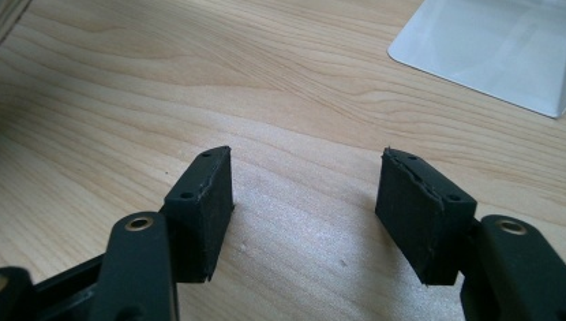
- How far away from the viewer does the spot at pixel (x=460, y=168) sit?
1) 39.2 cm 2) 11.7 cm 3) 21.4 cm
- 2) 11.7 cm
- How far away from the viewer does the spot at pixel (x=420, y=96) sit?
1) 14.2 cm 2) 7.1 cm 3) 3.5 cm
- 1) 14.2 cm
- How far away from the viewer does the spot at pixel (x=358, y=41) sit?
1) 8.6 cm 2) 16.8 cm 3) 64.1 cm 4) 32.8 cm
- 2) 16.8 cm
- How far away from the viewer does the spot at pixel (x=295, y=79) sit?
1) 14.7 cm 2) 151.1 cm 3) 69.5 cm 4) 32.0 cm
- 1) 14.7 cm
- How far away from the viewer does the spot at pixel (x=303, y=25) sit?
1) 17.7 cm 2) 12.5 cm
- 1) 17.7 cm
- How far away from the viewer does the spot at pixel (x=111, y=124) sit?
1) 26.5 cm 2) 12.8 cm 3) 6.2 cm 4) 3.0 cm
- 2) 12.8 cm
